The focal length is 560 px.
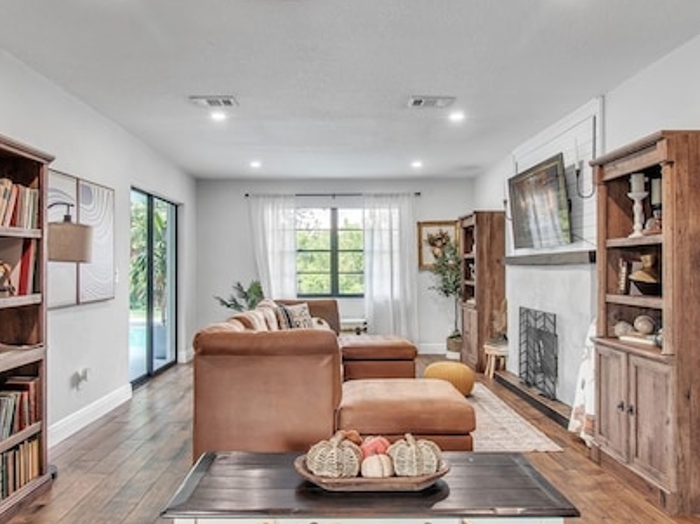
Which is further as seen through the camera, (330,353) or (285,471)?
(330,353)

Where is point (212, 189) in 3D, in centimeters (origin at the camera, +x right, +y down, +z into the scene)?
(-199, -104, 816)

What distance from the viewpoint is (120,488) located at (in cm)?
314

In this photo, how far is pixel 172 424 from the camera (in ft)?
14.6

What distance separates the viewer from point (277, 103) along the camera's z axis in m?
4.38

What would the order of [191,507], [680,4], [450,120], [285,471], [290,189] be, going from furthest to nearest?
[290,189] > [450,120] > [680,4] > [285,471] > [191,507]

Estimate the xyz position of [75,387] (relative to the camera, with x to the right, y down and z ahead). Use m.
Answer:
(-2.10, 0.96, 4.23)

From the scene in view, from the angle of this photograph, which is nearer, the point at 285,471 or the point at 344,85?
the point at 285,471

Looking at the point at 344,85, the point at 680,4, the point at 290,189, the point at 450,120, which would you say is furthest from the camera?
the point at 290,189

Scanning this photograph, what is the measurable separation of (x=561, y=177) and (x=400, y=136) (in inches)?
61.3

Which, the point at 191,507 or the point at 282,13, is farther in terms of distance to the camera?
the point at 282,13

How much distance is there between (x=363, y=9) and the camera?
2824 millimetres

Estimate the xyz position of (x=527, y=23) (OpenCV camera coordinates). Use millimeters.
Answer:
(924, -1248, 3017)

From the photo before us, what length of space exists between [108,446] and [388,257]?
504 centimetres

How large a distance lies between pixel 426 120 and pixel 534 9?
2115 millimetres

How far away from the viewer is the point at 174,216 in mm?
7364

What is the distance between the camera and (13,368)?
3.06m

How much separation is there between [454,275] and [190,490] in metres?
6.24

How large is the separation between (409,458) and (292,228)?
6.37 m

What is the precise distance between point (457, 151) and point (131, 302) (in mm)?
3859

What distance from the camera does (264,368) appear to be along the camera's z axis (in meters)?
3.16

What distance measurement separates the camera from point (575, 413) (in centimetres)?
411

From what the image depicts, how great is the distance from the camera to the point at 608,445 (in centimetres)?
346
